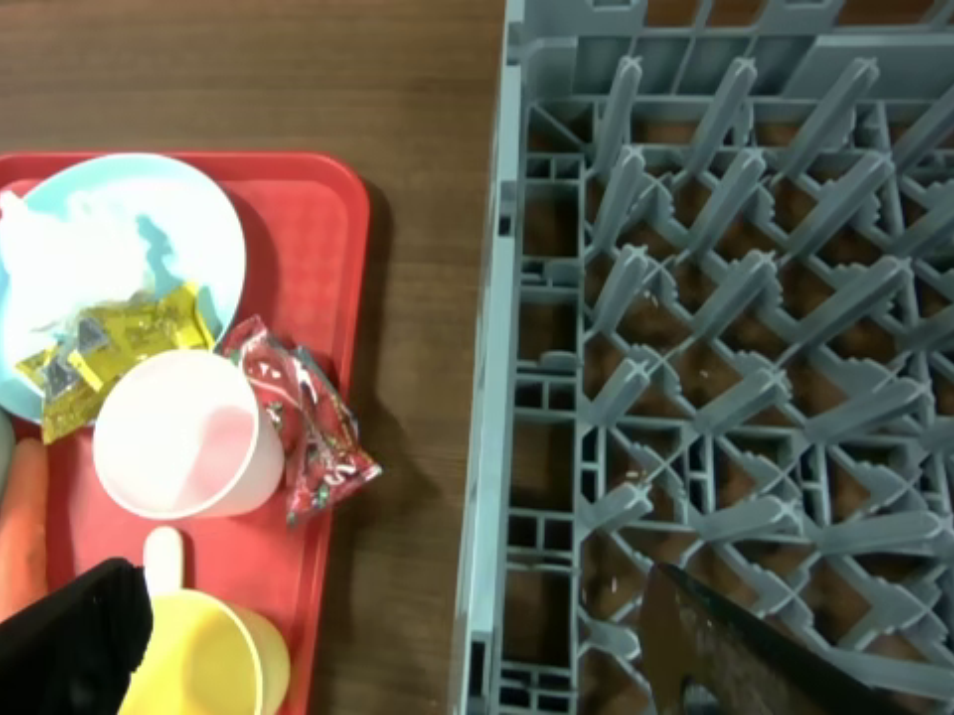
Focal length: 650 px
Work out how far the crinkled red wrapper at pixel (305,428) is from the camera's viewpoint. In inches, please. 12.8
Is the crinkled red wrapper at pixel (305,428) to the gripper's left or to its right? left
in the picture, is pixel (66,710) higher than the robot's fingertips no
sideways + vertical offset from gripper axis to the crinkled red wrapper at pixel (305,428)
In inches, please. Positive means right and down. (-1.7, 3.8)
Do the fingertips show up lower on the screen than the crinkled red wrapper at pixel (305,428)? yes
